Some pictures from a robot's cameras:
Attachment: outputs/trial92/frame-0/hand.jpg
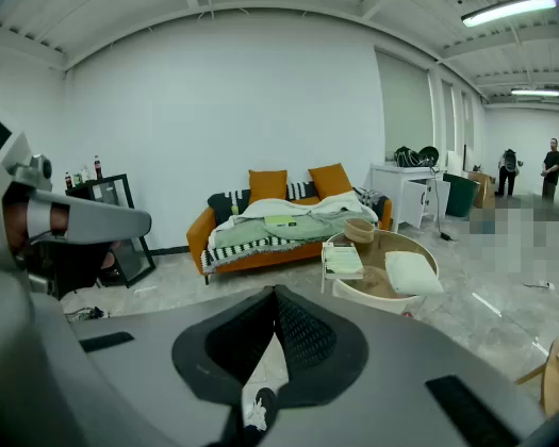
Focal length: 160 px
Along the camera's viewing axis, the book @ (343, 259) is seventy-three centimetres out.
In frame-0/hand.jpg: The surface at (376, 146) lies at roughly one hundred seventy-three centimetres from the camera.
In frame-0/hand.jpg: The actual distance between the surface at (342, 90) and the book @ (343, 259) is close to one hundred eighty-three centimetres.
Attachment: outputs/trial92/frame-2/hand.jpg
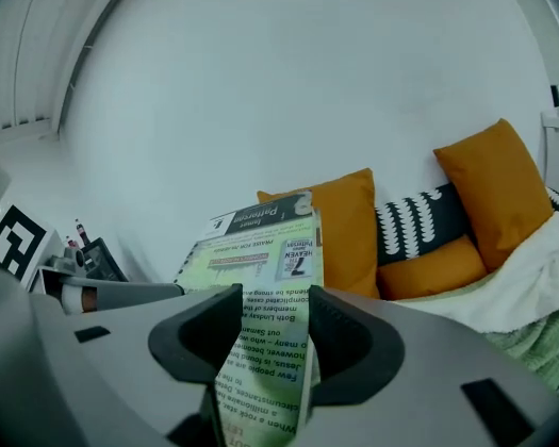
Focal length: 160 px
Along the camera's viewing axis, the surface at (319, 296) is nine centimetres out.
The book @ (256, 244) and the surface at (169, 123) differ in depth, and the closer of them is the book @ (256, 244).
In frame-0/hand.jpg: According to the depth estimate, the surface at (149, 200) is one hundred forty-six centimetres from the camera.
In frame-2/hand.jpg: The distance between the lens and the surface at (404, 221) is forty-six centimetres.
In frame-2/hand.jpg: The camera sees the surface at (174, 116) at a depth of fifty-four centimetres.
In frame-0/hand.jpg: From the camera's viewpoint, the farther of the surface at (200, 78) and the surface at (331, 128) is the surface at (331, 128).
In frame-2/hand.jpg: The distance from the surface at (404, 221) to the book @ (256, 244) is fifty-four centimetres.
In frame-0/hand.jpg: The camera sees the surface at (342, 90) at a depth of one hundred forty-one centimetres.
